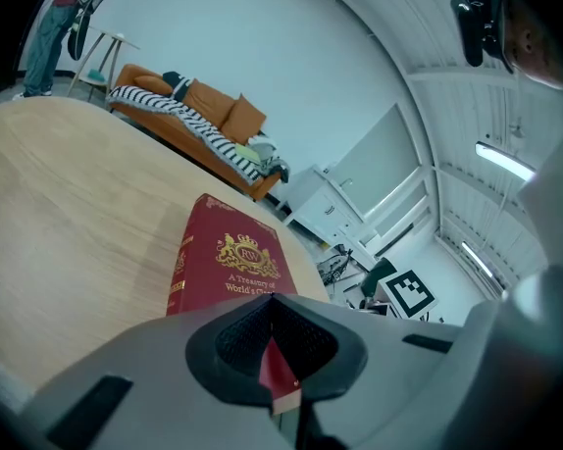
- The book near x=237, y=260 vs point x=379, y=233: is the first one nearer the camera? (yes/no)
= Yes
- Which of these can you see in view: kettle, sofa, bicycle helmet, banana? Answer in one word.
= Sofa
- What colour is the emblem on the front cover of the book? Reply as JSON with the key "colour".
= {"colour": "gold"}
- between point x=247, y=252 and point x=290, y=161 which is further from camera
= point x=290, y=161
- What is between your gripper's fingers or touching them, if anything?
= A thick hardcover item with gold lettering seems to be at your gripper's fingers.
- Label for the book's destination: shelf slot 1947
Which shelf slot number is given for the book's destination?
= Shelf slot 1947
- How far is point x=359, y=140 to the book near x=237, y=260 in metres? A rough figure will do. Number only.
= 2.5
